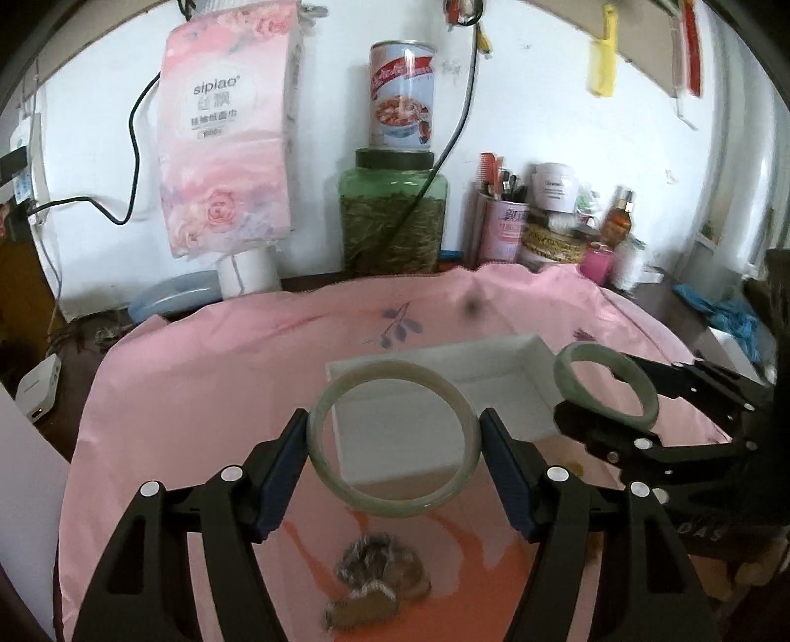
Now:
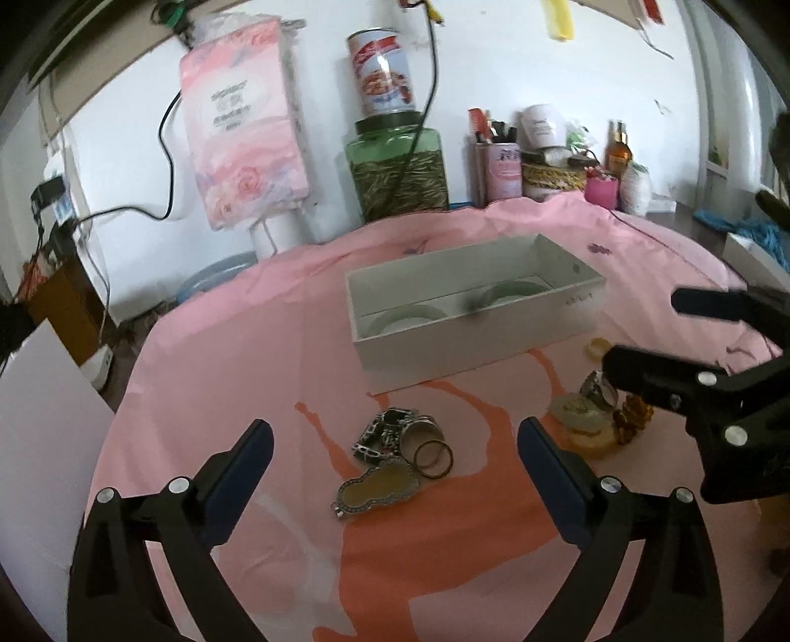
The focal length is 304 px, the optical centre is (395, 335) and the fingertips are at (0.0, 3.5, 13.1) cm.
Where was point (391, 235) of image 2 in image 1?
[374, 300]
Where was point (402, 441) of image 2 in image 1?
[385, 571]
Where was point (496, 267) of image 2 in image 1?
[484, 363]
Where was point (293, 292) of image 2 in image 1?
[260, 348]
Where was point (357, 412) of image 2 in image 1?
[337, 528]
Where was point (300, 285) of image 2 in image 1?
[269, 341]
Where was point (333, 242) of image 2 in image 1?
[308, 292]
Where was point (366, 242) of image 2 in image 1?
[346, 303]
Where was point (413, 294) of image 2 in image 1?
[392, 385]
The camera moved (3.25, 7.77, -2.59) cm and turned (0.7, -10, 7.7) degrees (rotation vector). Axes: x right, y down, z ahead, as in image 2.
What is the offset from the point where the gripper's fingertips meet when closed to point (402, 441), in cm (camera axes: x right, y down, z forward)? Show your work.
Same point in image 1: (385, 571)
Lens distortion: too large to triangulate
Depth ≈ 15.8 cm
Right of the camera ≈ 0.4 cm
Down from the camera ≈ 5.7 cm
Offset = (right, down, depth) - fingertips = (0.4, 5.7, 15.8) - (0.0, 3.5, 13.1) = (0.4, 2.2, 2.7) cm
Would the fingertips close on that exact spot? no
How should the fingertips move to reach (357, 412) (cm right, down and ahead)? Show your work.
Same point in image 1: (337, 528)
Lens distortion: too large to triangulate
Depth ≈ 19.2 cm
Right of the camera ≈ -2.5 cm
Down from the camera ≈ 5.0 cm
Offset = (right, down, depth) - fingertips = (-2.5, 5.0, 19.2) - (0.0, 3.5, 13.1) = (-2.5, 1.5, 6.1) cm
Would the fingertips close on that exact spot? no
